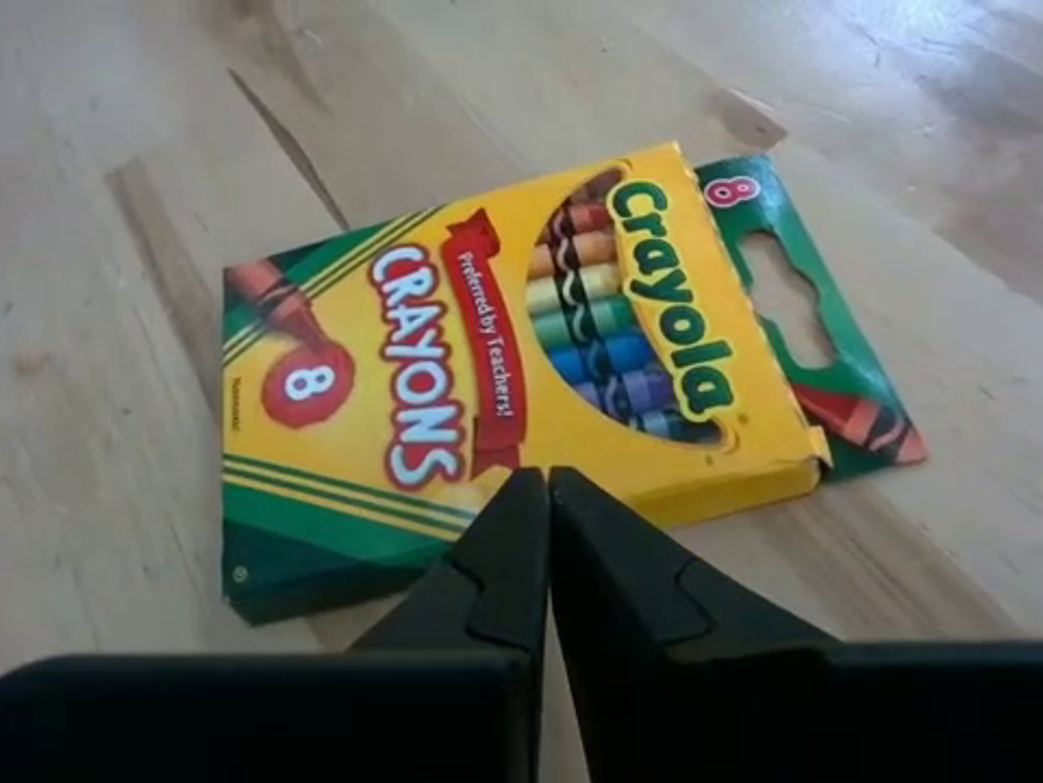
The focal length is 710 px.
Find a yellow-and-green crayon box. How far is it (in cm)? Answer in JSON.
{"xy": [511, 329], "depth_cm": 12.4}
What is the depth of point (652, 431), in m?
0.111
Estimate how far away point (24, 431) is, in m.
0.151
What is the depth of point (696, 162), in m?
0.147
